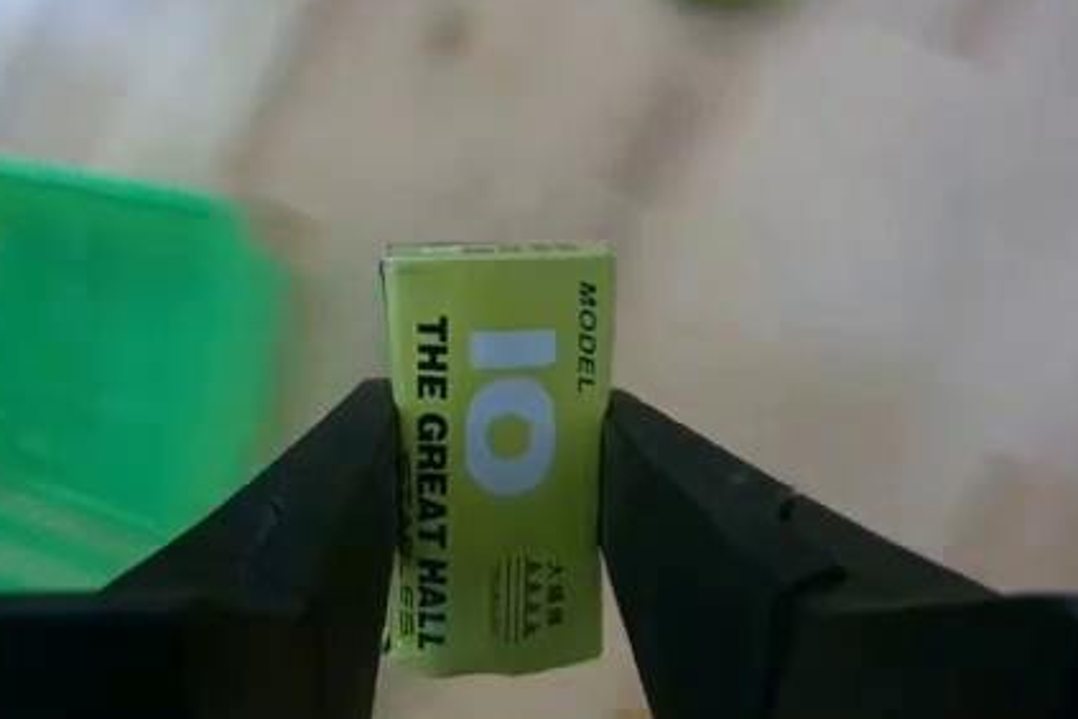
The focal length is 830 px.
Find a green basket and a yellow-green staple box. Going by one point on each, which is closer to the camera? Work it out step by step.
Green basket: pixel (14, 406), depth ≈ 27.6 cm
Yellow-green staple box: pixel (495, 307), depth ≈ 9.5 cm
Depths: 9.5 < 27.6
Closer: yellow-green staple box
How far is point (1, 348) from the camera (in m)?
0.280
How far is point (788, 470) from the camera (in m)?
0.207
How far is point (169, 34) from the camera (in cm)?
27.6
